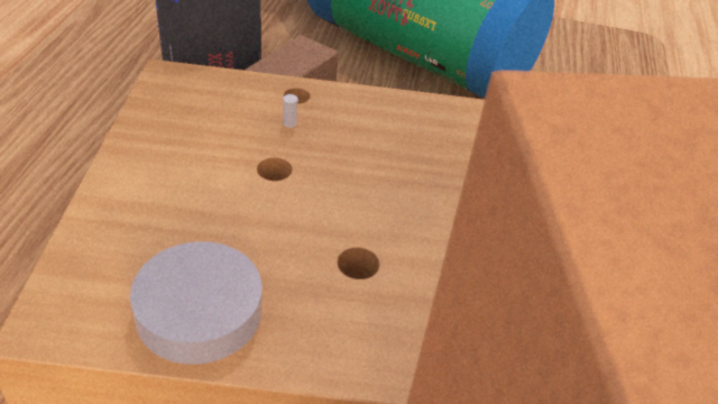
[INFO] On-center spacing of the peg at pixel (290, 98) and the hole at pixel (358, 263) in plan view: 7.9 centimetres
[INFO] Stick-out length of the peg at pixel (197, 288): 1.1 centimetres
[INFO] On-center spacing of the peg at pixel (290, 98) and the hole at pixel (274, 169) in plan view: 2.9 centimetres
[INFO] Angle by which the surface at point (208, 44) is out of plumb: 0°
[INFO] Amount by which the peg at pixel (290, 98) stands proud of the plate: 1.2 centimetres
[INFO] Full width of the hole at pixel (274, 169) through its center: 1.4 centimetres
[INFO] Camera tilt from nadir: 47°
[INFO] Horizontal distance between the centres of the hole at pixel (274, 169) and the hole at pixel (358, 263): 5.5 centimetres
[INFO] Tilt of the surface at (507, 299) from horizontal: 90°
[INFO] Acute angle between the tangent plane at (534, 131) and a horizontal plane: 0°
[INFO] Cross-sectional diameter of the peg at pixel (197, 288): 3.8 centimetres
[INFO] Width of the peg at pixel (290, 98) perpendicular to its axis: 0.6 centimetres
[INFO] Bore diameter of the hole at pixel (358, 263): 1.4 centimetres
